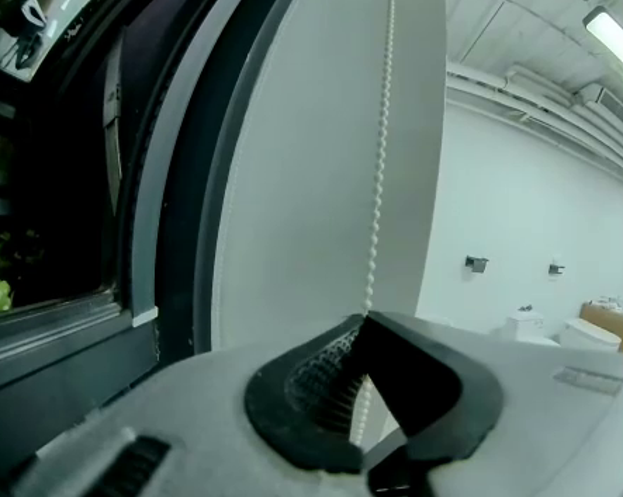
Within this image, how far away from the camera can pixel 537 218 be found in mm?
1309

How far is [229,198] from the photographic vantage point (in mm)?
227

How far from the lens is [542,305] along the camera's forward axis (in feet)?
4.42

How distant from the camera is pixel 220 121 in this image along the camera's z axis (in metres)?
0.18

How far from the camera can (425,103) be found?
0.18 metres

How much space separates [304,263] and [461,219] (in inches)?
70.45

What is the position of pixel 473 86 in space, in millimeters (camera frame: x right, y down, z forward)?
(1216, -1248, 1036)

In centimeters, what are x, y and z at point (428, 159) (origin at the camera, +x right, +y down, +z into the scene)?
(12.3, -9.4, 18.9)

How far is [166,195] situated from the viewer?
0.656 feet

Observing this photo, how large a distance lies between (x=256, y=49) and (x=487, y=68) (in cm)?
220.5

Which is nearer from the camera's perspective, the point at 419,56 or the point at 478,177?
the point at 419,56

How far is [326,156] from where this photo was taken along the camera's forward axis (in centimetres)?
20.6

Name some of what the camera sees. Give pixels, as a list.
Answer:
- bead chain [381,138]

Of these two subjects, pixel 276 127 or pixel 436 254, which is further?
pixel 436 254

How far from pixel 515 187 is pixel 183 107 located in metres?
2.33

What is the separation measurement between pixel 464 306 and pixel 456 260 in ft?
1.41

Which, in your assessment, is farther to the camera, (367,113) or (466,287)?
(466,287)

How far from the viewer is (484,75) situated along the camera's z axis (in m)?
0.90
